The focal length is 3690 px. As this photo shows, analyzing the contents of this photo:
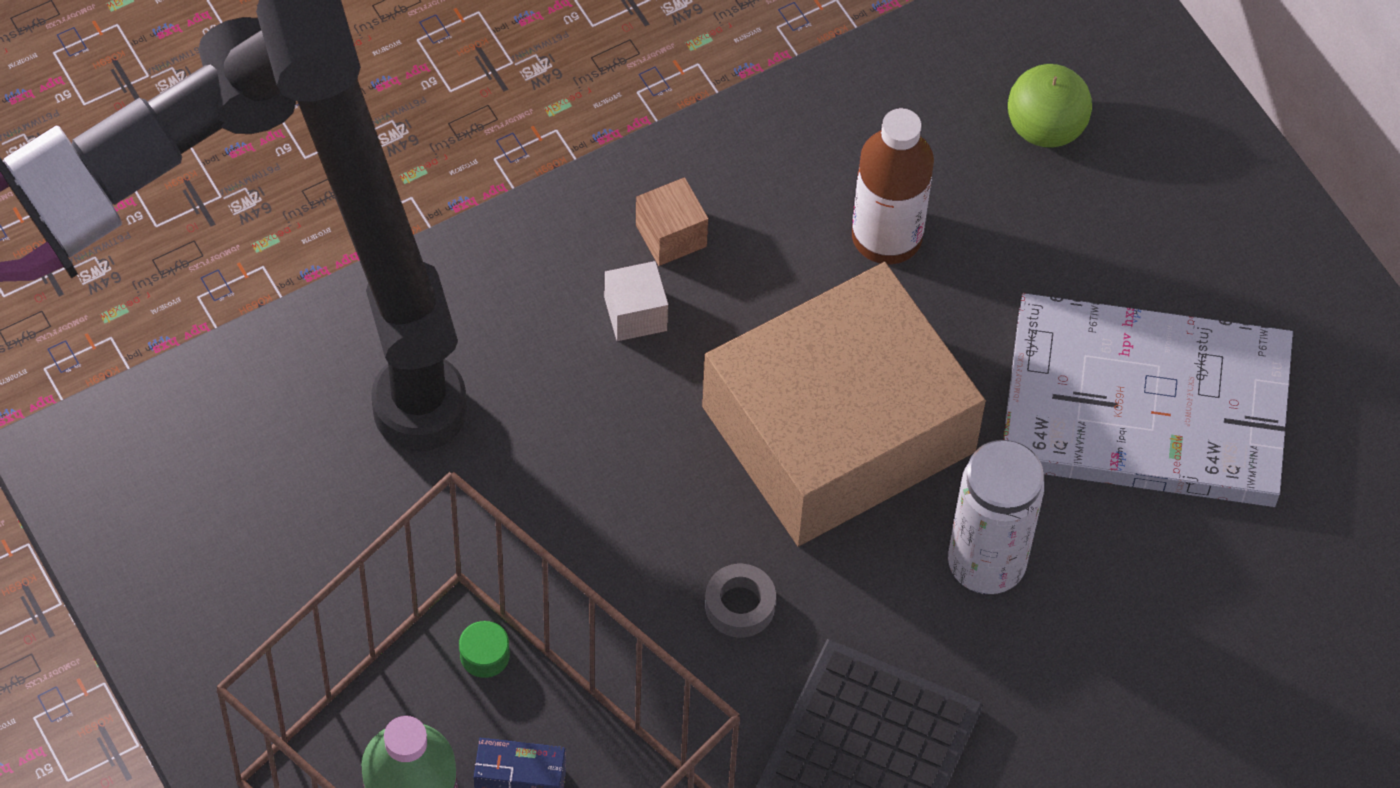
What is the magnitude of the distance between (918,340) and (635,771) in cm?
40.5

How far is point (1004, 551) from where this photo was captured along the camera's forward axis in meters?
2.810

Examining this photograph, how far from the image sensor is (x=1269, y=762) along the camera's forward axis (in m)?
2.817

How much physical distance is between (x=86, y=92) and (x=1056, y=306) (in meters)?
1.595

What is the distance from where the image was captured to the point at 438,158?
4174 millimetres

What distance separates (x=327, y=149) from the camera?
8.365 feet

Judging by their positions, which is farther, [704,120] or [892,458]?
[704,120]

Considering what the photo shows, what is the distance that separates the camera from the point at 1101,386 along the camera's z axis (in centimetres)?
294.8

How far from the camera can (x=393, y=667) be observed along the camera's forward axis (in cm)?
283.7

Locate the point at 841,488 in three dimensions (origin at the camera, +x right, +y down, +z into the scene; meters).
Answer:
(0.109, 0.073, 2.849)

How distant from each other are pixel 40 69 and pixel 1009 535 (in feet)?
5.920

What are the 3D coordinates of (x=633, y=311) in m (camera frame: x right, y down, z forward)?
(-0.053, -0.066, 2.947)

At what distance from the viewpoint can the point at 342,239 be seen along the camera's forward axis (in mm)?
4119

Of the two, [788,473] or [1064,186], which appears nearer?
[788,473]

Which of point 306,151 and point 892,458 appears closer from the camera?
point 892,458

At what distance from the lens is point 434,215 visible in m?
4.137

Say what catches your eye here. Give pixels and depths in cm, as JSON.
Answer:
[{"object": "book", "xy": [1150, 399], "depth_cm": 294.3}, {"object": "box", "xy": [519, 765], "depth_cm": 275.1}]

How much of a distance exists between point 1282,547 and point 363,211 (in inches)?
31.25
